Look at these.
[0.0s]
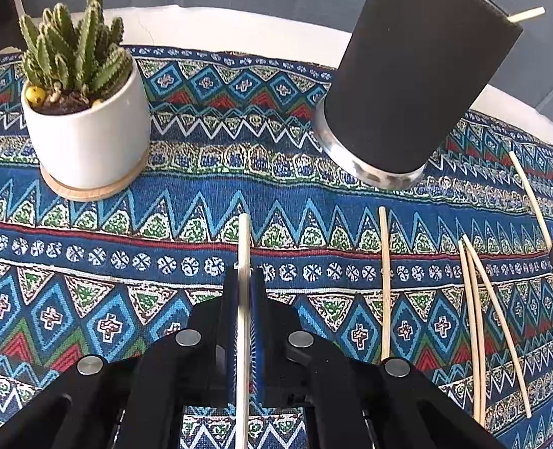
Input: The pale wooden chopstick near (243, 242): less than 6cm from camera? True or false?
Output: false
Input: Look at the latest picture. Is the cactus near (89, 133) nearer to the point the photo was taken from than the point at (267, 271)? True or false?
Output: true
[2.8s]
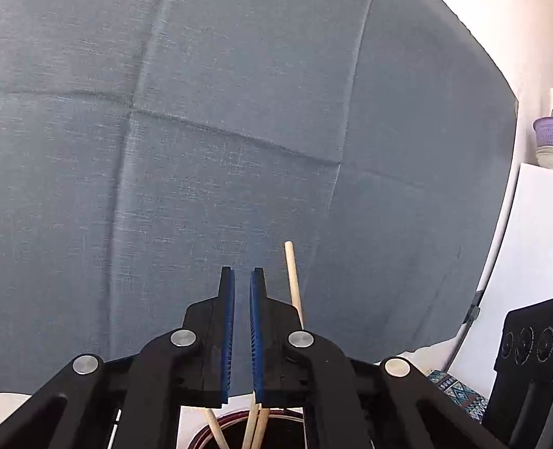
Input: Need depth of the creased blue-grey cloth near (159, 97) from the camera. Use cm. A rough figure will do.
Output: 21
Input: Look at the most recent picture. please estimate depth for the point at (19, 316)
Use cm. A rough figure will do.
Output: 20
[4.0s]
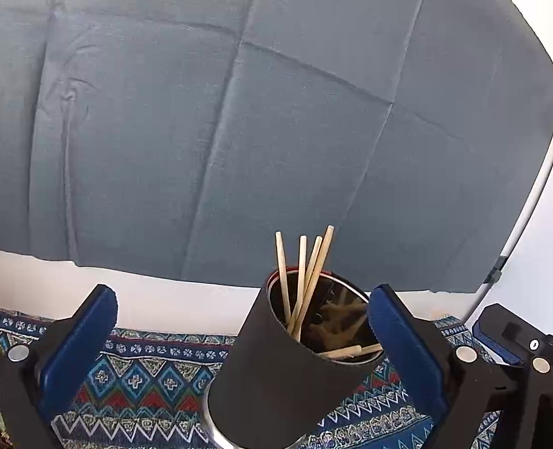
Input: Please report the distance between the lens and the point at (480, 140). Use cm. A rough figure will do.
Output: 45
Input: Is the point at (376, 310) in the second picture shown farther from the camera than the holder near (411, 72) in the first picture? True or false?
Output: true
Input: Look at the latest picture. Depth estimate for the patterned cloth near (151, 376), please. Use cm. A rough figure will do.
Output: 27
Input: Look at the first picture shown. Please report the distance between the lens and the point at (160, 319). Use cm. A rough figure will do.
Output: 16
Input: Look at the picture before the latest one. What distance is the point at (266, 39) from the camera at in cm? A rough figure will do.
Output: 24
